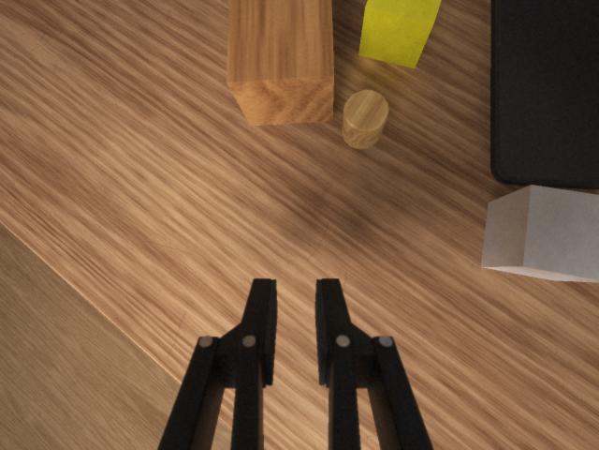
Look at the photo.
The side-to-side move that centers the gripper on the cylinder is 36mm to the right.
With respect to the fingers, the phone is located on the right.
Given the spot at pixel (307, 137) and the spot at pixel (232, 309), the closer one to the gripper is the spot at pixel (232, 309).
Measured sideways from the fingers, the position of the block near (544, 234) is 108mm to the right.
